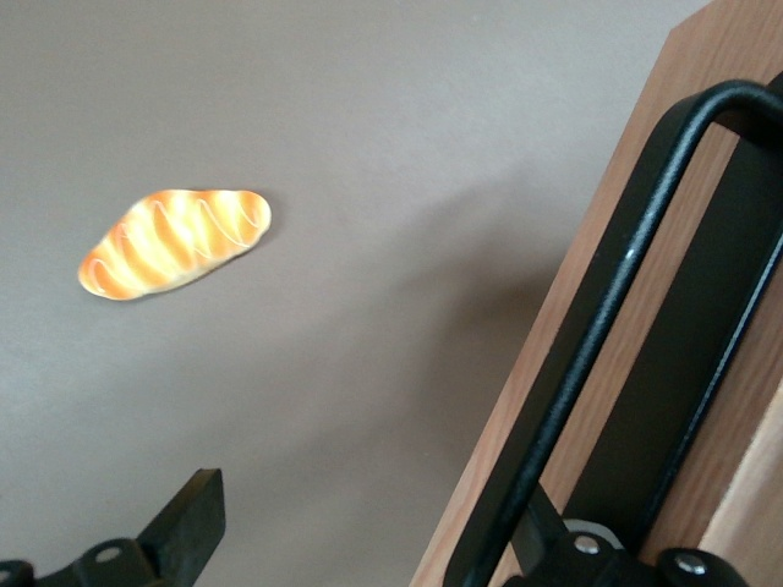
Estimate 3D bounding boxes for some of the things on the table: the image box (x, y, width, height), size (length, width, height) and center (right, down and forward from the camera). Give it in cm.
1. bread loaf: [78, 190, 192, 110], [12.9, 6.0, 3.3], [-14.9, -3.8, 32.9] cm

